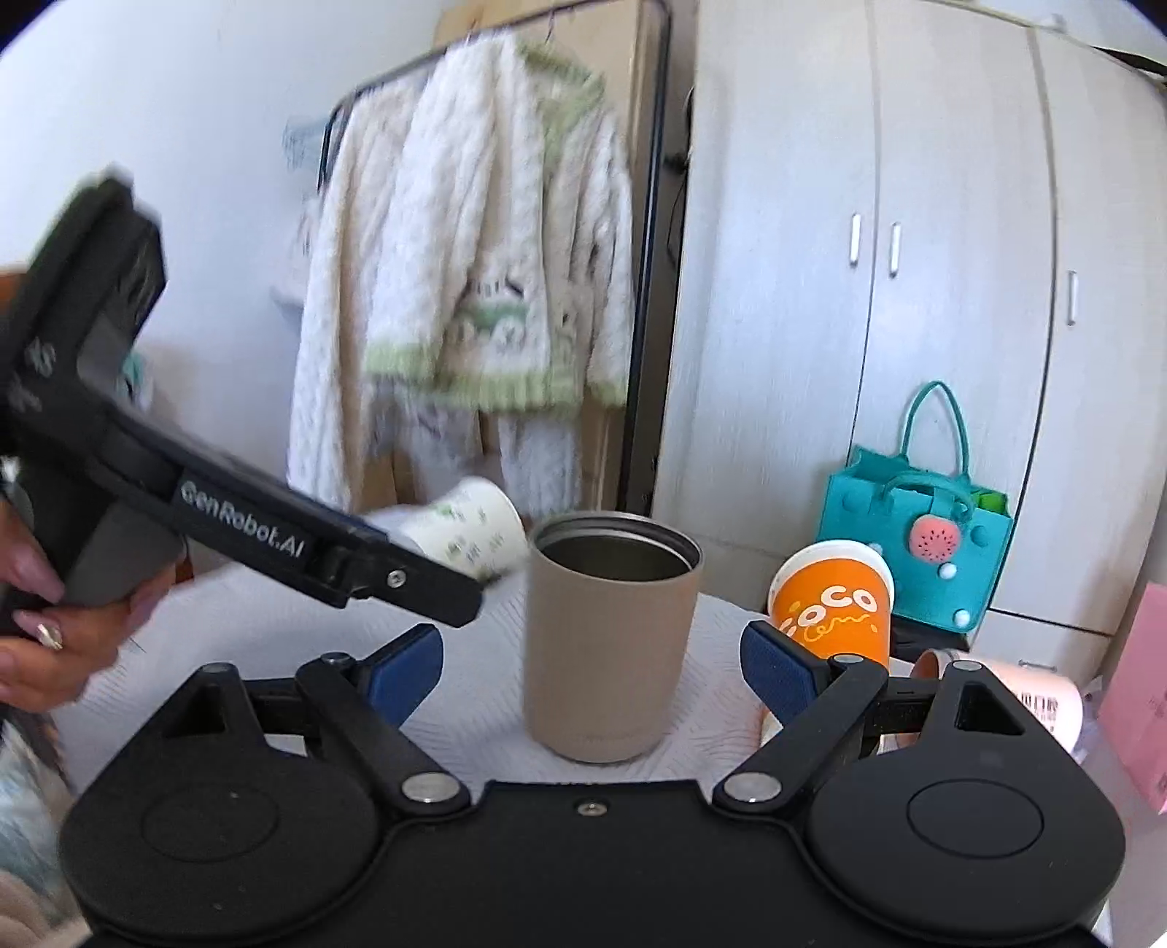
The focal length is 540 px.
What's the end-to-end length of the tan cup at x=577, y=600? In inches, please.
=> 4.7 inches
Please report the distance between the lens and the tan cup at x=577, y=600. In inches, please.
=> 8.2 inches
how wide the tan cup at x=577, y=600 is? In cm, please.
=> 7.0 centimeters
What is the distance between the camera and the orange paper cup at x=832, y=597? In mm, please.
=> 274 millimeters
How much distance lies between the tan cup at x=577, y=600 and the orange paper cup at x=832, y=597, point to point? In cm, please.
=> 15.2 centimeters
